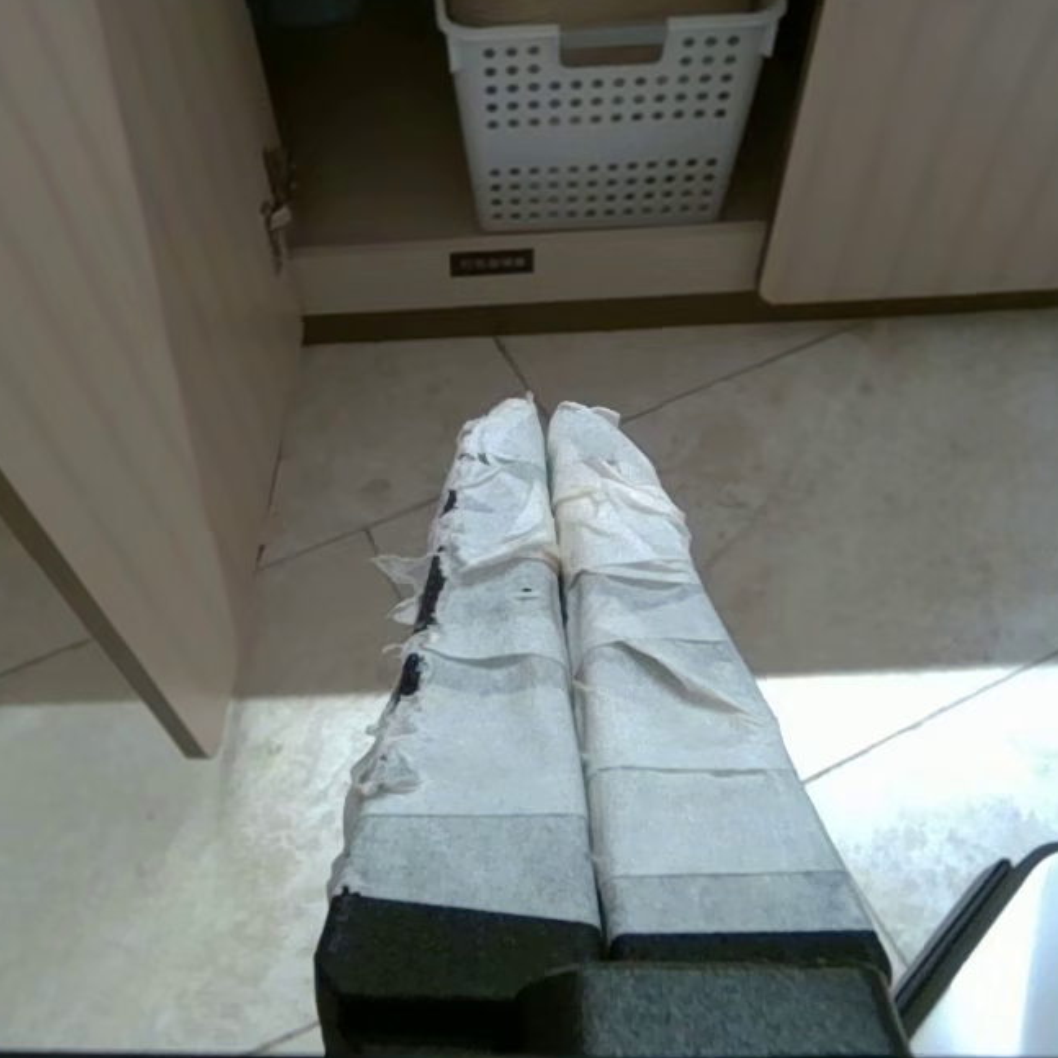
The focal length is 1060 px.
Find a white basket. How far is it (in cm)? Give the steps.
Pixel: (602, 143)
Endpoints: (461, 116), (761, 60)
Span in the image = sqrt((761 - 461)^2 + (116 - 60)^2) = 305 px
Physical span: about 23.4 cm
Depth = focal length * physical span / span in the image = 1060 * 23.4 / 305 = 81.3 cm
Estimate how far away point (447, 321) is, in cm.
97.1
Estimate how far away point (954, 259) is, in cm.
86.9
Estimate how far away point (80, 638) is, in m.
0.83
